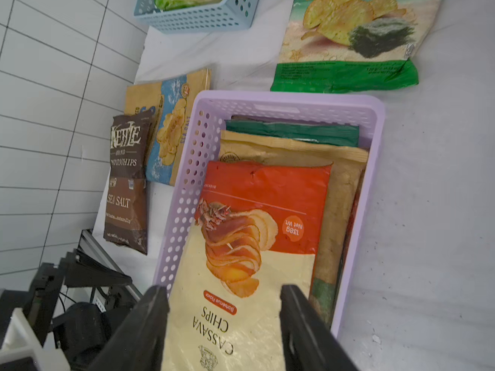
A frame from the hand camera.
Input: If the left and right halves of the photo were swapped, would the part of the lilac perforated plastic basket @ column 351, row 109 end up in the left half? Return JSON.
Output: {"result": "yes"}
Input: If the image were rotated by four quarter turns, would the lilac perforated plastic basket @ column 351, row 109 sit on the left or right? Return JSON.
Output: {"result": "right"}
